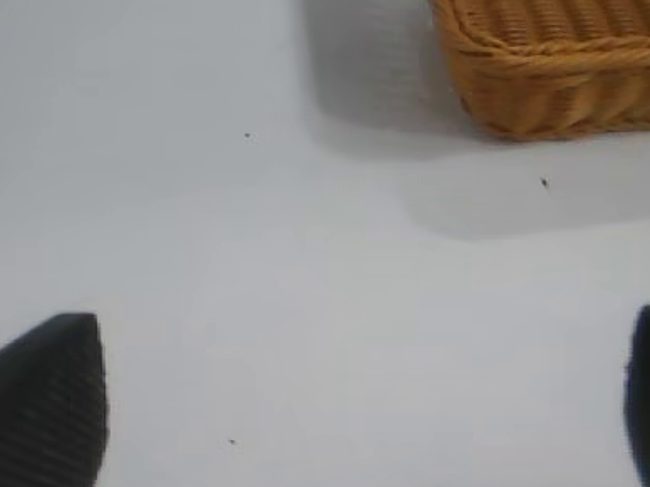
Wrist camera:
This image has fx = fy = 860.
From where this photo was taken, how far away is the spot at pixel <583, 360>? 0.367 m
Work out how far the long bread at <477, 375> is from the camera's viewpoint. No long bread in view, so I can't say.
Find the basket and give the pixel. <634, 79>
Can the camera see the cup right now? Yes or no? no
